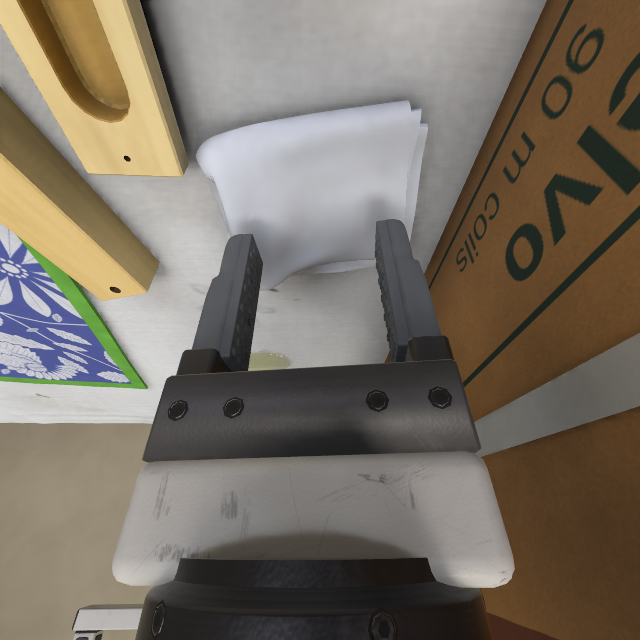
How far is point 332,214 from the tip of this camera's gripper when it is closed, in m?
0.029

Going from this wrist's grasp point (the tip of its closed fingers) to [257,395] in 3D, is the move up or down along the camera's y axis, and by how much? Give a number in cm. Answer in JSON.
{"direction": "down", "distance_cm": 4.8}

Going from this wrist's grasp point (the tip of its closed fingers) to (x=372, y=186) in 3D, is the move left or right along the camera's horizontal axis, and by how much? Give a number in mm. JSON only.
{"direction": "right", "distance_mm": 25}

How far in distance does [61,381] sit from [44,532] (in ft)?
7.361

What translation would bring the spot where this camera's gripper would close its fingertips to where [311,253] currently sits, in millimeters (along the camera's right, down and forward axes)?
(-3, -4, 39)

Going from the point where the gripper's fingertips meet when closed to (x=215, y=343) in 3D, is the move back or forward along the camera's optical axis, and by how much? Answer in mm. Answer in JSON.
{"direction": "back", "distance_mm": 35}

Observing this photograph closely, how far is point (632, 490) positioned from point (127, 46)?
0.167 m

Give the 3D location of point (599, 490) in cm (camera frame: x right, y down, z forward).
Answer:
(6.6, 4.0, 7.4)

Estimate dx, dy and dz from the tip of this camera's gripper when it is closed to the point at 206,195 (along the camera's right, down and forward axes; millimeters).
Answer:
(-52, -28, 22)

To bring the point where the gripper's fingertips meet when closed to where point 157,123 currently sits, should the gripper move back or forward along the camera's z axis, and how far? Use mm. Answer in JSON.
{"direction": "back", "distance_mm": 23}

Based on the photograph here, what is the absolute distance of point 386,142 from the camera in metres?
0.119

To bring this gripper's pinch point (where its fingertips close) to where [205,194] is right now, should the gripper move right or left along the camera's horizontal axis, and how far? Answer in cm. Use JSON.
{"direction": "left", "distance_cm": 5.3}

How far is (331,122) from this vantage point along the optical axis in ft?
0.371

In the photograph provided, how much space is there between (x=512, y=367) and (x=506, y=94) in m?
0.099

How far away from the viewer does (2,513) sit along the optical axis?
1.794m

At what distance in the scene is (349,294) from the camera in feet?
0.686

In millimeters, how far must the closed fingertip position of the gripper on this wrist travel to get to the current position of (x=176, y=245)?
92

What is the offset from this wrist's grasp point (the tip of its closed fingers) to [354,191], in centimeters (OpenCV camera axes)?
(1.7, -2.5, 1.0)

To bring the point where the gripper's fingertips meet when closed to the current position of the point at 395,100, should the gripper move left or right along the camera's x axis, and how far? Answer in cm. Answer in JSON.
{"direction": "right", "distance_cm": 3.0}

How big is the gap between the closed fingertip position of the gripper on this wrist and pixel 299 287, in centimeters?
7.8
